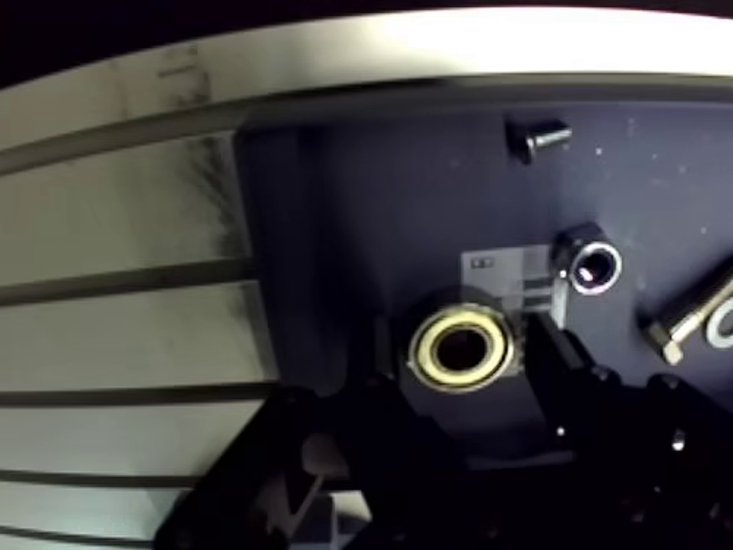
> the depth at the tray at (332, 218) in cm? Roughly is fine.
Its depth is about 16 centimeters.
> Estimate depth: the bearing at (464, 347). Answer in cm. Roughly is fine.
The bearing at (464, 347) sits about 18 centimeters away.
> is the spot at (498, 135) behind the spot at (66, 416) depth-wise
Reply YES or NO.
NO.
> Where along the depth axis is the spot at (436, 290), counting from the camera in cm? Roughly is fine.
About 18 centimeters.
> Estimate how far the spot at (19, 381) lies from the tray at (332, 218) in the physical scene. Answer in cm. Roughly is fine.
Estimated: 15 centimeters.
